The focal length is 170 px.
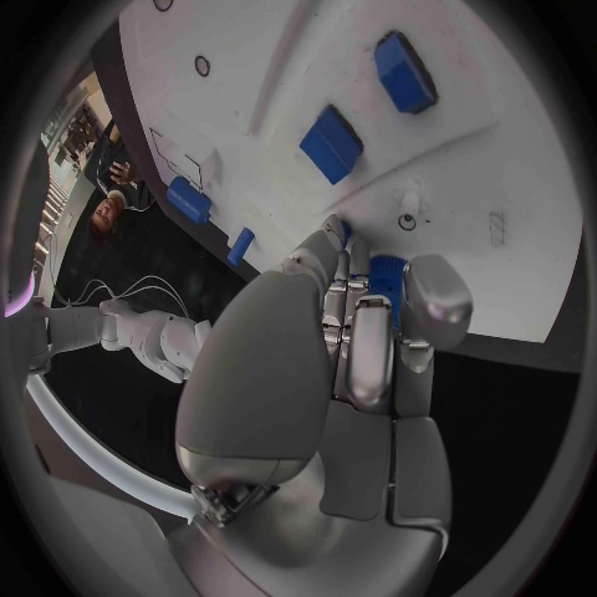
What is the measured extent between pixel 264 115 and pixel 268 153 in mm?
20

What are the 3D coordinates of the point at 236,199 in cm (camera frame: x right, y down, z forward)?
(-7.2, -8.9, 16.9)

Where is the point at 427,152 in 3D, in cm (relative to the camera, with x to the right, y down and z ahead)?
(5.4, -5.1, 5.0)

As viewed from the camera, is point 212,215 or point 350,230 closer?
point 350,230

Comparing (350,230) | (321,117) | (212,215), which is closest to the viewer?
(321,117)

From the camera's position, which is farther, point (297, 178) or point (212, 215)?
point (212, 215)

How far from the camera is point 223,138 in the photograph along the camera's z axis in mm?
103

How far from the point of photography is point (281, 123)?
0.226ft

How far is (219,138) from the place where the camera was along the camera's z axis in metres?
0.105

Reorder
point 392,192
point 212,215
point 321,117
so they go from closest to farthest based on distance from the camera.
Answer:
point 321,117 → point 392,192 → point 212,215

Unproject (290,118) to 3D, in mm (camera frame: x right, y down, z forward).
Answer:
(-5, -71, 65)

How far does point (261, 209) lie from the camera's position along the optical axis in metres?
0.157

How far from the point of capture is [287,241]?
181 millimetres

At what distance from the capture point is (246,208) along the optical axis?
6.32 inches

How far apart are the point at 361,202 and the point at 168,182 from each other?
31.3cm

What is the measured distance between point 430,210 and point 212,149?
0.167 m

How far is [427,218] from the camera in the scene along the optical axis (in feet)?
0.246

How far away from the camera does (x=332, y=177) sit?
65mm

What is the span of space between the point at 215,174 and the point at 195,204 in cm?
6.2

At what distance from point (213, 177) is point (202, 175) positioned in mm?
30

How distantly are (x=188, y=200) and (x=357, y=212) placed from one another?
20.8 cm

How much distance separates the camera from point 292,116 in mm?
63

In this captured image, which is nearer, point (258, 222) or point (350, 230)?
point (350, 230)
